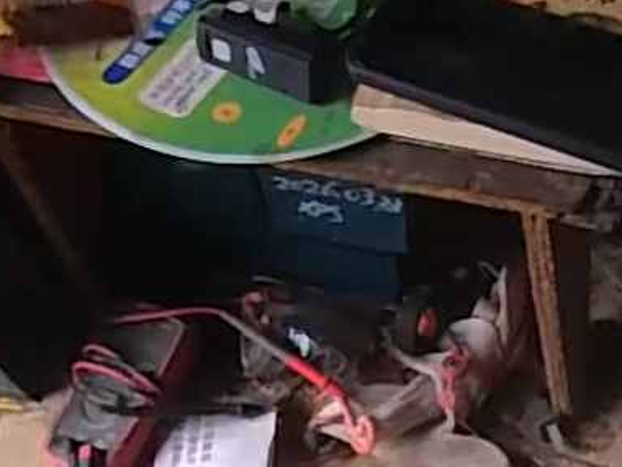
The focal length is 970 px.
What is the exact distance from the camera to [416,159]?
1.641 ft

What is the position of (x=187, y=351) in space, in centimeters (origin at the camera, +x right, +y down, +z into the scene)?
(-8.8, 8.6, 72.1)

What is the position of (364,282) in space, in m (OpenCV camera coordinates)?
(0.042, 0.038, 0.753)

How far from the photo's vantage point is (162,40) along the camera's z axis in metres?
0.55

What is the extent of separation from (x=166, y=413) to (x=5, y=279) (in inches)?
5.60

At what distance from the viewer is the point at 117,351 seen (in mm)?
738

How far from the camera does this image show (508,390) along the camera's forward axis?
2.356ft

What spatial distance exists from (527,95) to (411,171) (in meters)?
0.35

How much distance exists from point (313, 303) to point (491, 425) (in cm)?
16.2

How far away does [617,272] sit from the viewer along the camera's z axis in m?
0.77

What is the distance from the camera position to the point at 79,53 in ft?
1.80

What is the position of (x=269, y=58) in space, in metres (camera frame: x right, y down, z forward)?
(-0.020, -0.090, 0.512)

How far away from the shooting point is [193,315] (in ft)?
2.37

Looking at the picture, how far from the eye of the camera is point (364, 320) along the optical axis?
0.76 metres

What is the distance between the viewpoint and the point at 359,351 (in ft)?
2.42

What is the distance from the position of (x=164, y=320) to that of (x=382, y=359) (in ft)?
0.55
